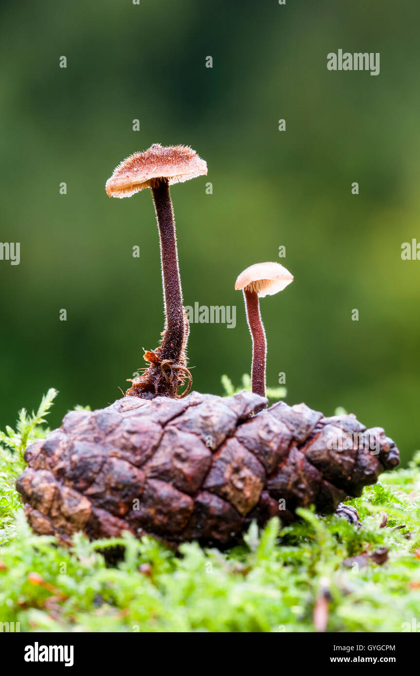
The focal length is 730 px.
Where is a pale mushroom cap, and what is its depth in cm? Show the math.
Position in the image: (154, 169)
Edge pixels: (107, 182), (199, 157)
Apparent span = sqrt((199 - 107)**2 + (182 - 157)**2) = 95 px
Real span ~ 1.4 cm
Distance from the camera = focal length * real span / apparent span = 730 * 1.4 / 95 = 10.8 cm
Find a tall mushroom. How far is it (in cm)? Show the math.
Position in the image: (176, 322)
Edge pixels: (156, 143), (166, 395)
Apparent span = sqrt((166 - 156)**2 + (395 - 143)**2) = 252 px
Real span ~ 3.9 cm
Distance from the camera = focal length * real span / apparent span = 730 * 3.9 / 252 = 11.3 cm
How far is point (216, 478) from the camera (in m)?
0.084
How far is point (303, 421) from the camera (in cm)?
9.0
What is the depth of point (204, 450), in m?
0.085
